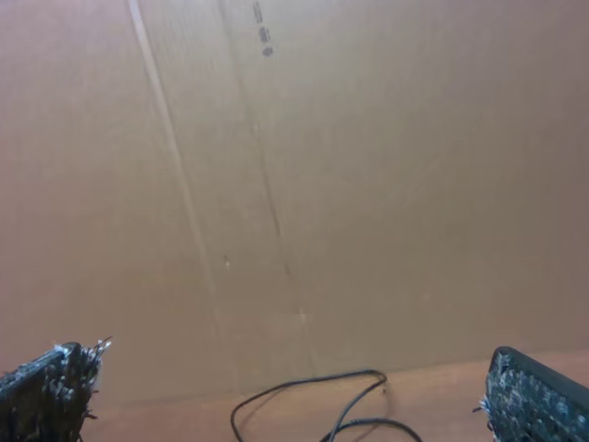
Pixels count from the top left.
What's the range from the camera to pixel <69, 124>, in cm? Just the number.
67.0
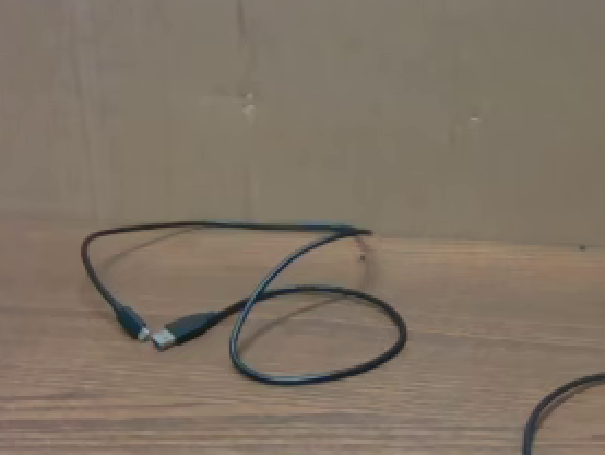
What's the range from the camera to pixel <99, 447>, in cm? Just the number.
39.3
